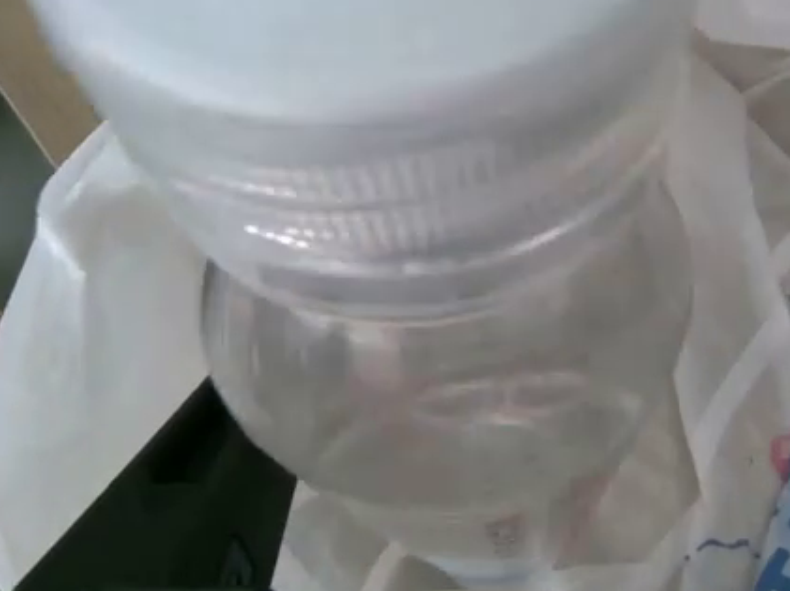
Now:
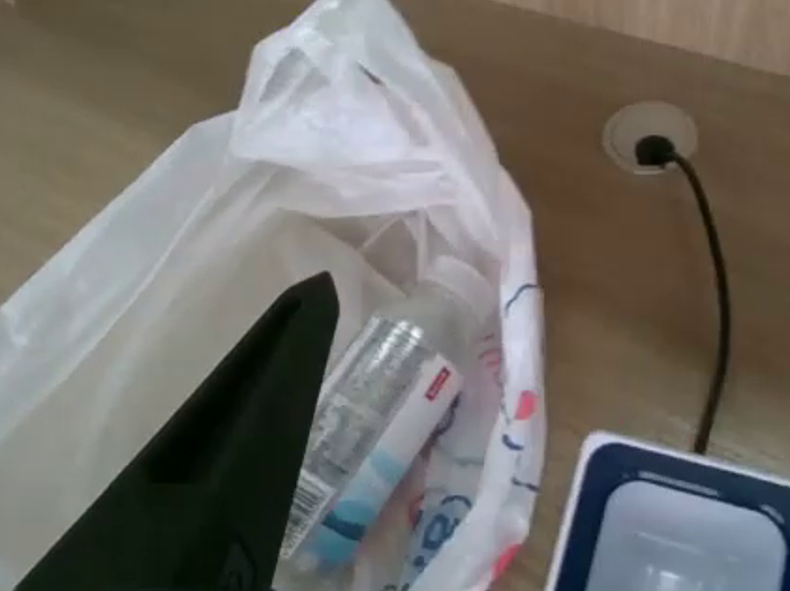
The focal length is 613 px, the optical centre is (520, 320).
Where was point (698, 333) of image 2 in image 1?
out of view
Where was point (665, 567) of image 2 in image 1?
out of view
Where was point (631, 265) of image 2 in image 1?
out of view
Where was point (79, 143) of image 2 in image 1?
out of view
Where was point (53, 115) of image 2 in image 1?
out of view
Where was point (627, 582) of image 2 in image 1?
out of view
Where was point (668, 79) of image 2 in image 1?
out of view
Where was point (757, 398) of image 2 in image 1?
out of view
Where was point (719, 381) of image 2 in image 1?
out of view
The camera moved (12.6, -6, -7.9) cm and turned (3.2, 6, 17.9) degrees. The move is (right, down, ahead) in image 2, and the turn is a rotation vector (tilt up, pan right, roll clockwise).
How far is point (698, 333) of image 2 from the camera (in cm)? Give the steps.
Same point in image 1: out of view, so can't triangulate
Depth by eye ≈ 30.4 cm
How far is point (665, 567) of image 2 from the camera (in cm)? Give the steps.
Same point in image 1: out of view, so can't triangulate
Depth by eye ≈ 20.2 cm
